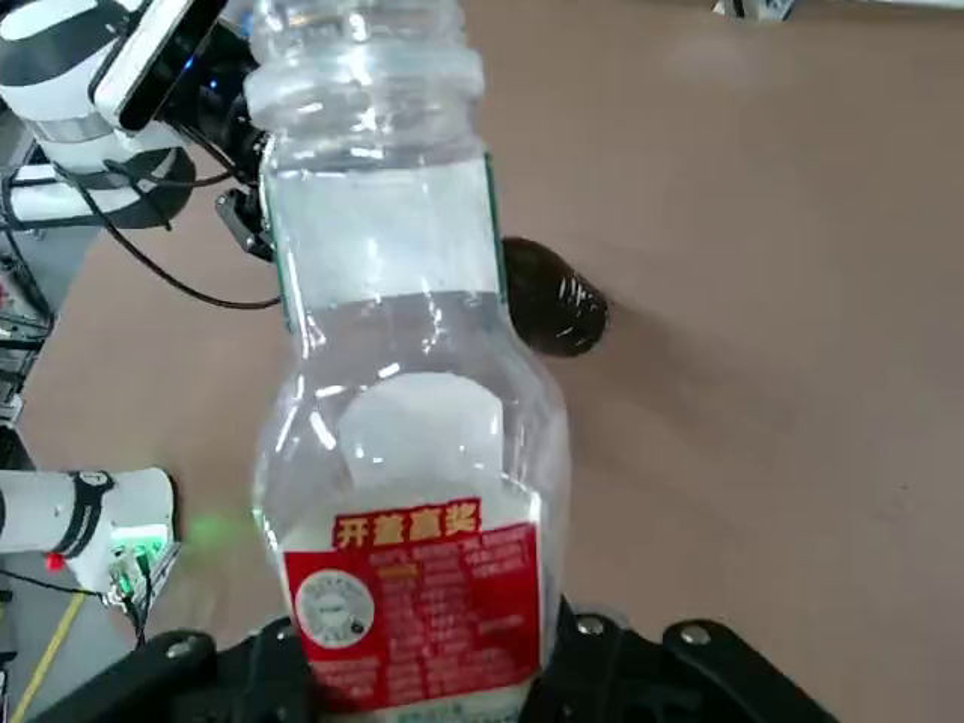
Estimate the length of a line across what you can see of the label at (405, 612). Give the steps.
Physical size: about 3.8 cm
Edges: (296, 617), (538, 607)
Size in pixels = sqrt((538 - 296)^2 + (617 - 607)^2) = 242 px
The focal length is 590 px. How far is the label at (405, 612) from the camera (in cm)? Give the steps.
Depth = focal length * physical size / size in pixels = 590 * 3.8 / 242 = 9.3 cm
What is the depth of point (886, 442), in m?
0.475
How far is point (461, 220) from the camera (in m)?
0.097
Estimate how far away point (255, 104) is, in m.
0.094
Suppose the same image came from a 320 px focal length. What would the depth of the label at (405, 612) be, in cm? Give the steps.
Depth = focal length * physical size / size in pixels = 320 * 3.8 / 242 = 5.0 cm
